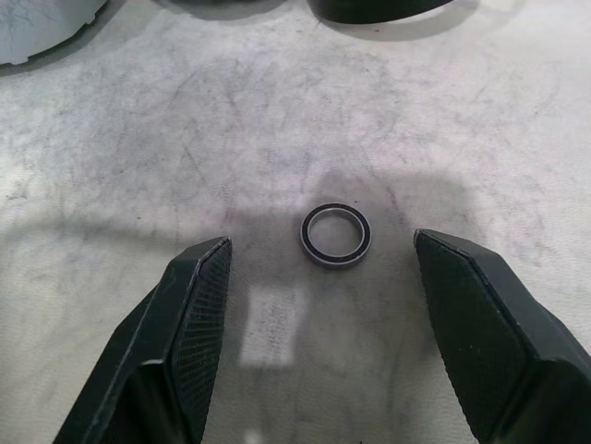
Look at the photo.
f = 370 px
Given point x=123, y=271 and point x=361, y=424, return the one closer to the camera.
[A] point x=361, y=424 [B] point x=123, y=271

A

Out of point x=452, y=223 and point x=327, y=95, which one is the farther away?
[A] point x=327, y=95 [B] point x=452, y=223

A

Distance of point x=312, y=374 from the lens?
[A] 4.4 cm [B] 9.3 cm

B

